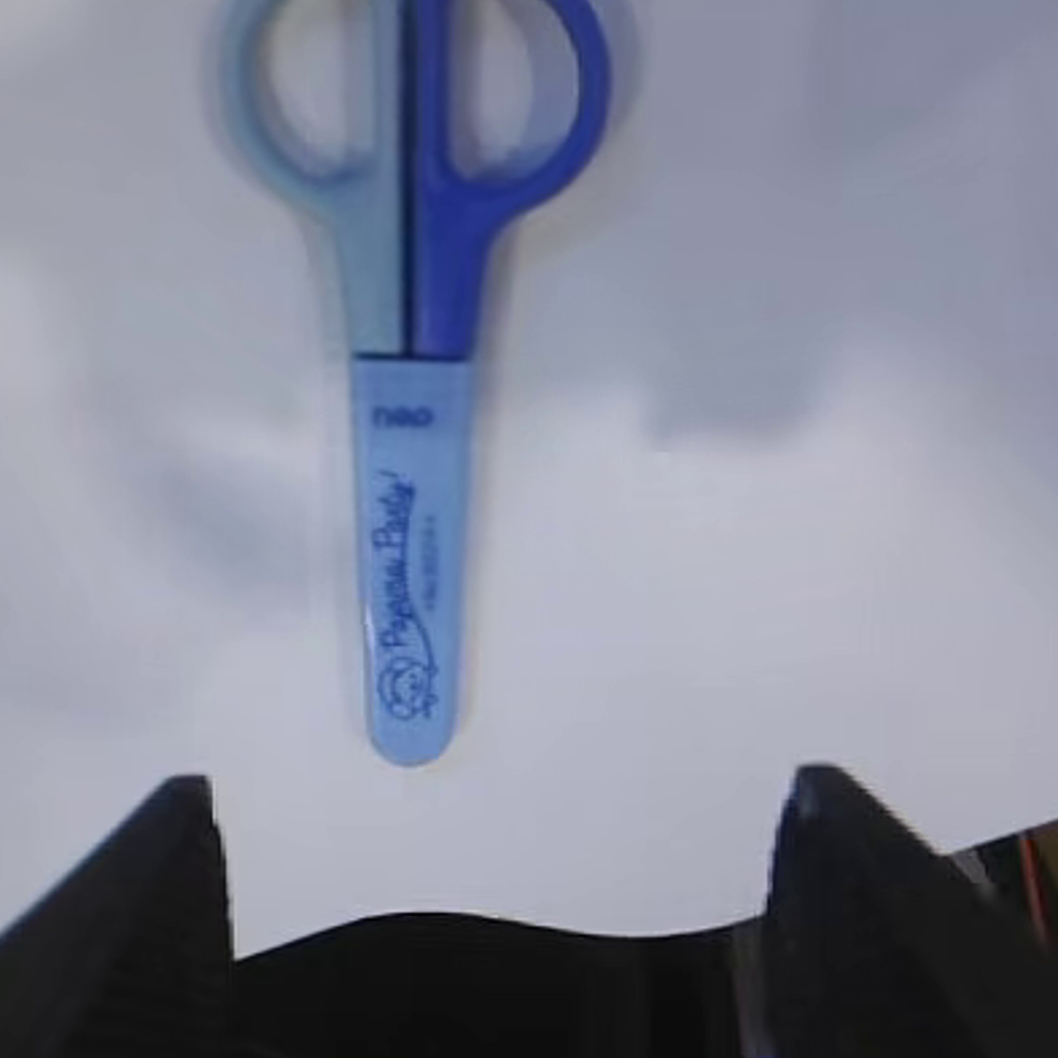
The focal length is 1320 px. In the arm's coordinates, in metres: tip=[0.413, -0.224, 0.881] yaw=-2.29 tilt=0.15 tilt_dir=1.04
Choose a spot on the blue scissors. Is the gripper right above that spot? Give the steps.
Blue scissors: at (421, 340)
Spot straight below the gripper: (567, 444)
Gap right in the picture ≈ -0.021 m
Gap up in the picture ≈ 0.018 m
Picture right, in the arm's axes = (cos(yaw), sin(yaw)) = (cos(-2.29), sin(-2.29)) = (-0.659, -0.752)
Picture up, in the arm's axes = (-sin(yaw), cos(yaw)) = (0.752, -0.659)
Move = gap right × picture right + gap up × picture up = -0.021 × (-0.659, -0.752) + 0.018 × (0.752, -0.659) = (0.027, 0.004) m
Target = tip + move = (0.413, -0.224) + (0.027, 0.004) = (0.440, -0.220) m
Length of the move = √(0.027² + 0.004²) = 0.027 m
Lined up (within 0.02 m)? 0.027 ≥ 0.02, so no
